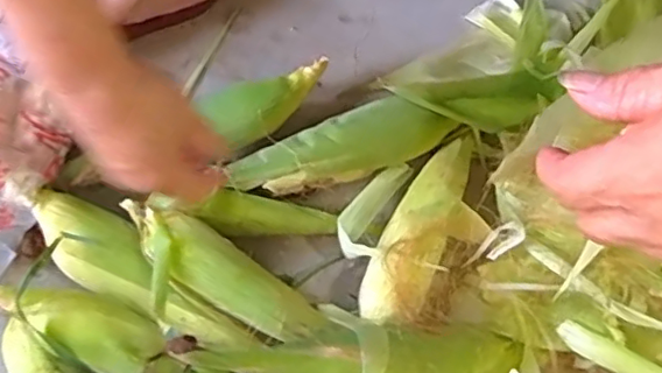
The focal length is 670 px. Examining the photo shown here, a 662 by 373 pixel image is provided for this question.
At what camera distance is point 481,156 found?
0.631 metres

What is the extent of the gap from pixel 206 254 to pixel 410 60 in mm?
293

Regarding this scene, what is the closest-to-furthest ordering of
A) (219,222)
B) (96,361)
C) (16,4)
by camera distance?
(16,4), (96,361), (219,222)

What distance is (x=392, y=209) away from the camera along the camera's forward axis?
61.7 cm

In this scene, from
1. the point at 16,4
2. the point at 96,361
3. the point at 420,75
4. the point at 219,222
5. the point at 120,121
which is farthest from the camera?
the point at 420,75

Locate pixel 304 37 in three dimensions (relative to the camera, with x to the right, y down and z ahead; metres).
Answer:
(-0.026, -0.150, 0.675)

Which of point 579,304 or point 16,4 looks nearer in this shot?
point 16,4

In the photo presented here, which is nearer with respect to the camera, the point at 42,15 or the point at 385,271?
the point at 42,15

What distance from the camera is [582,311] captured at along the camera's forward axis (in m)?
0.542

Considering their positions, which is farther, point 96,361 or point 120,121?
point 96,361

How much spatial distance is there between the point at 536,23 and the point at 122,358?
1.537ft

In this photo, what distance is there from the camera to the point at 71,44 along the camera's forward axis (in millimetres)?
356

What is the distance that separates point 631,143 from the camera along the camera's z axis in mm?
231

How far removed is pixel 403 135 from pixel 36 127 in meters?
0.327

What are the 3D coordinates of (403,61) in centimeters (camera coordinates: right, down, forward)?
(7.4, -12.7, 67.7)

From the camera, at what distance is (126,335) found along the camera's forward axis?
1.698ft

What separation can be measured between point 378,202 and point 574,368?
22.2 cm

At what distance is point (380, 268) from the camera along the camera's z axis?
555 millimetres

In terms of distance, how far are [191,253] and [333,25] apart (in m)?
0.294

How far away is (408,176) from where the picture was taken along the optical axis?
0.623 meters

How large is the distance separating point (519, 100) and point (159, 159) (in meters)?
0.327

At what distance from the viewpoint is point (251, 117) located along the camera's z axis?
57.7cm

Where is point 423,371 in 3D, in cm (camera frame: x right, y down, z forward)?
(6.8, 13.6, 49.2)
